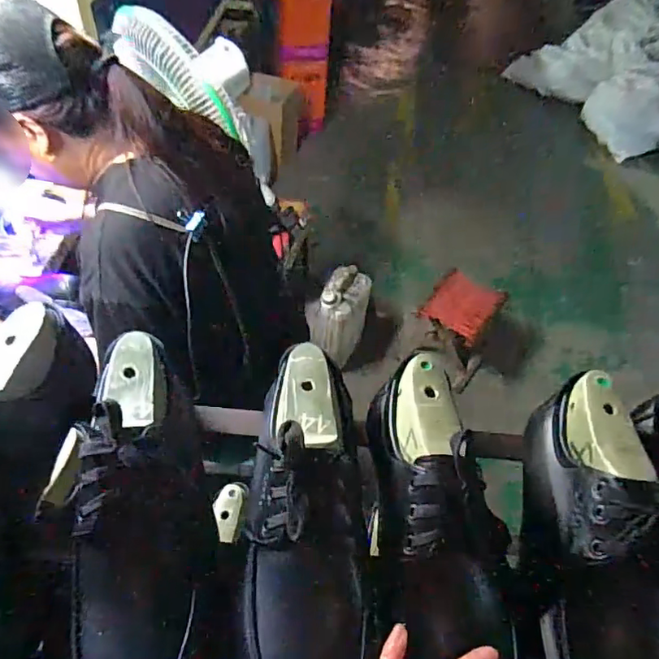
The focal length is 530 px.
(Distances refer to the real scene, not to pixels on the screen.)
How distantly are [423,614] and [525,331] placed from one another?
1.790 metres

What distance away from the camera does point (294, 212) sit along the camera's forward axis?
154.4 cm

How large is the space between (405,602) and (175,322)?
1.683ft

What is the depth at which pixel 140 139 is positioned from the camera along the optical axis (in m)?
0.732

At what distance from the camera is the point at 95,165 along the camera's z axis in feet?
2.460

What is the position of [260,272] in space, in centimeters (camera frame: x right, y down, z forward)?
(-11.4, -8.8, 88.1)

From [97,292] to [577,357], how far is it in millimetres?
1678

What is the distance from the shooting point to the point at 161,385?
0.395 meters

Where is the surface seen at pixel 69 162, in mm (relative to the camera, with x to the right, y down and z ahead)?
(-348, -218, 736)

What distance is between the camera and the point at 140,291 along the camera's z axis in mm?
723

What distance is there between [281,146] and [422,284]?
88.8cm

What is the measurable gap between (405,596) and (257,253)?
629 millimetres

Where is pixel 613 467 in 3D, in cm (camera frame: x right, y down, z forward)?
(19.0, 9.4, 35.0)

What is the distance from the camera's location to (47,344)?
0.415 meters

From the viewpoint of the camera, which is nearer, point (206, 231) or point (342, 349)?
point (206, 231)

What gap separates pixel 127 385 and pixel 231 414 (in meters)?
0.102

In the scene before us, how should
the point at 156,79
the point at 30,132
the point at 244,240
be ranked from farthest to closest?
the point at 156,79 → the point at 244,240 → the point at 30,132

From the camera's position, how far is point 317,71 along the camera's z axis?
2.729m

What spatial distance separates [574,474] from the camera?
37.1 cm

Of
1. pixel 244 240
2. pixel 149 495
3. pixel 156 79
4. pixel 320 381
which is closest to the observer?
pixel 149 495

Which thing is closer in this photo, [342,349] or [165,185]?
[165,185]

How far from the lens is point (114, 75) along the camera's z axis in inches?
28.31

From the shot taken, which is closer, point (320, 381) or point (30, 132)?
point (320, 381)
